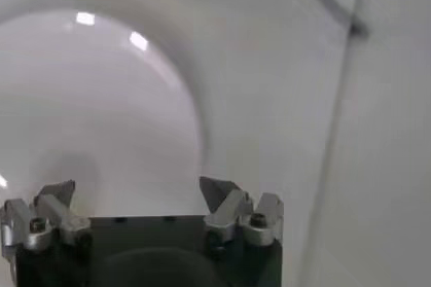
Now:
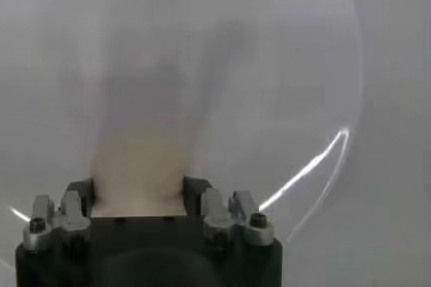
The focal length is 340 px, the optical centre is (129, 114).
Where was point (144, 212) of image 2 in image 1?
hidden
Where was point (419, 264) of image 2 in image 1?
out of view
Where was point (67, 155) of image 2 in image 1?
[10, 195]
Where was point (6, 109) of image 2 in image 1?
out of view
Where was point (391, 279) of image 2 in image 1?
out of view
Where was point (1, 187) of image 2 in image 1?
out of view
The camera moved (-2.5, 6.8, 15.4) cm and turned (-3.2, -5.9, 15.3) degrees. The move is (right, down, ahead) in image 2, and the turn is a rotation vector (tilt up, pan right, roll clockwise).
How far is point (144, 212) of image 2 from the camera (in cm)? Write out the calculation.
Same point in image 1: hidden, so can't triangulate
Estimated depth ≈ 22.3 cm
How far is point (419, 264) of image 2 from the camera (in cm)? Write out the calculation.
Same point in image 1: out of view, so can't triangulate
Estimated depth ≈ 26.0 cm
